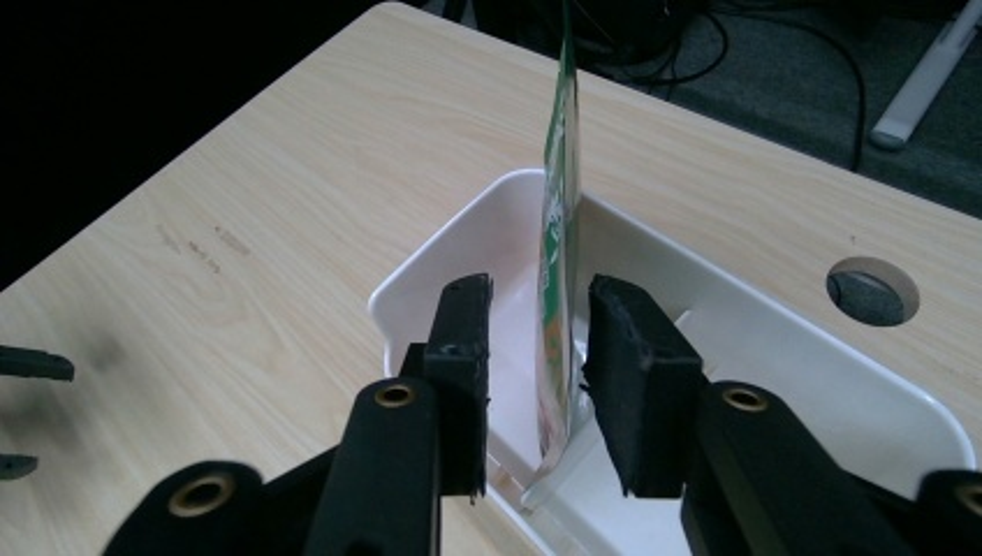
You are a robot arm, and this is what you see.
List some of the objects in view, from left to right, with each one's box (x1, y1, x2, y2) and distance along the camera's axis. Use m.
- white plastic tray: [368, 169, 975, 554], 0.214 m
- black cable: [713, 7, 866, 171], 1.212 m
- black cable: [827, 273, 843, 306], 0.323 m

